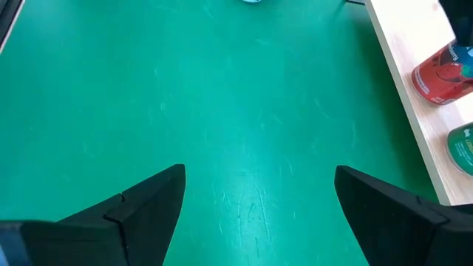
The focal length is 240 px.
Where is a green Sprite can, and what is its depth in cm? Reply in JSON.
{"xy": [460, 135], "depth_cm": 28.7}
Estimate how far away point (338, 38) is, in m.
0.405
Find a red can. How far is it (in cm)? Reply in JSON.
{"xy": [442, 76], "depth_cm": 29.5}
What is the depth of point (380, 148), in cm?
32.9
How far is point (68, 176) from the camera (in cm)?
23.3
